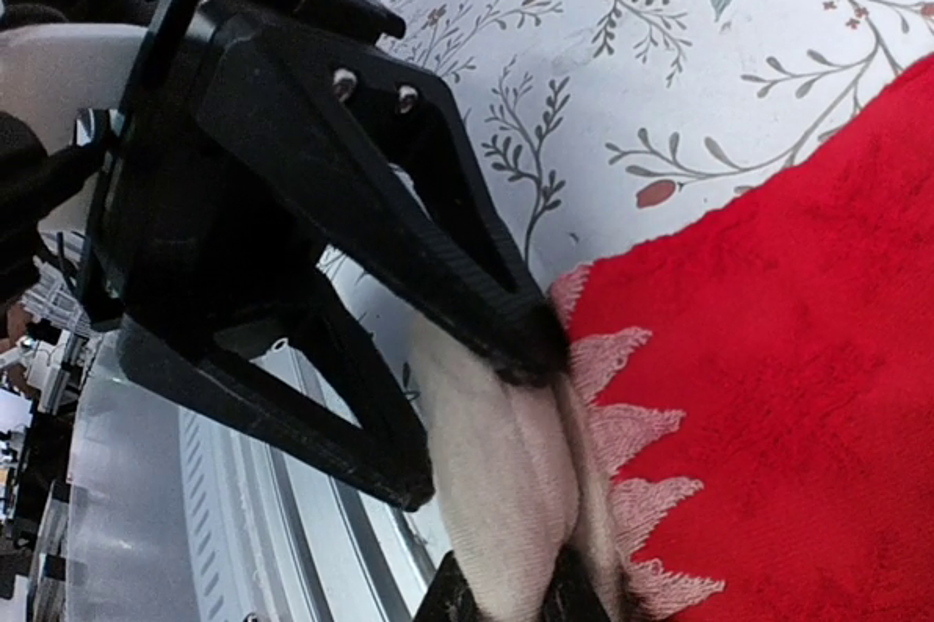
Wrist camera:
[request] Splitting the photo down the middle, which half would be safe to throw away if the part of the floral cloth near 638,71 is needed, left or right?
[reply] left
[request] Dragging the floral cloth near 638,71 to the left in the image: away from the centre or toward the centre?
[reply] toward the centre
